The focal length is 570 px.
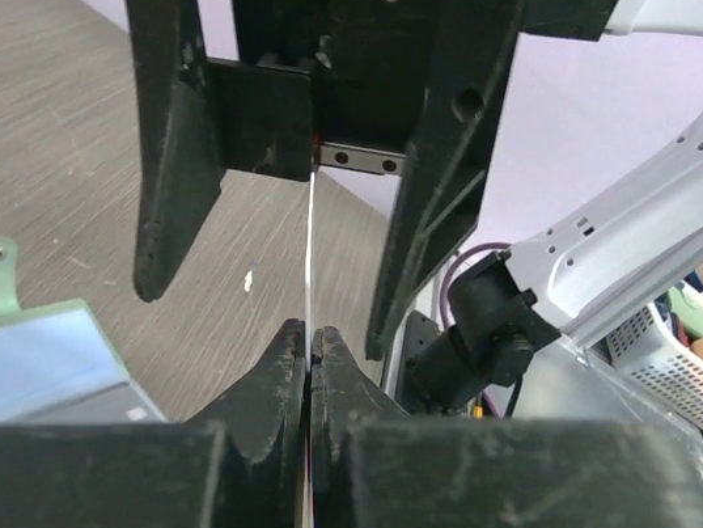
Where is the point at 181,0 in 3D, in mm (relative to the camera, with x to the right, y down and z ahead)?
(-54, -83, 175)

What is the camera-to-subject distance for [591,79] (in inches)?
26.42

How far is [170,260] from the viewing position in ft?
0.644

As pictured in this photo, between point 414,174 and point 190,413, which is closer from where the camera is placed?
point 414,174

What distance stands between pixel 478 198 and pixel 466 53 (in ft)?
0.215

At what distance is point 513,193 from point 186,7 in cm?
64.5

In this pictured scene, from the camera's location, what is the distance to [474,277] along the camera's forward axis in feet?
1.606

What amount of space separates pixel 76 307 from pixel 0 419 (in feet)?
0.325

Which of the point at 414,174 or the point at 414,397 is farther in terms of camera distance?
the point at 414,397

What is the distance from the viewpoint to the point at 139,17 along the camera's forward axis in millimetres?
178

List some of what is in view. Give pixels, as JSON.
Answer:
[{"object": "whitish card", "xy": [308, 258]}]

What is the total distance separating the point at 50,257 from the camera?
397 mm

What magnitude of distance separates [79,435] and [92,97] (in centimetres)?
61.2

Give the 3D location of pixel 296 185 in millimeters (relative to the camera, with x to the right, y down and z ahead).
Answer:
(-68, -95, 688)

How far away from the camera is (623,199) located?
1.398ft

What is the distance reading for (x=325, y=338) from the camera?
0.132 metres

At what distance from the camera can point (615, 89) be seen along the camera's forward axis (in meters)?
0.674

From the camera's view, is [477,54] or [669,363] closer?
[477,54]
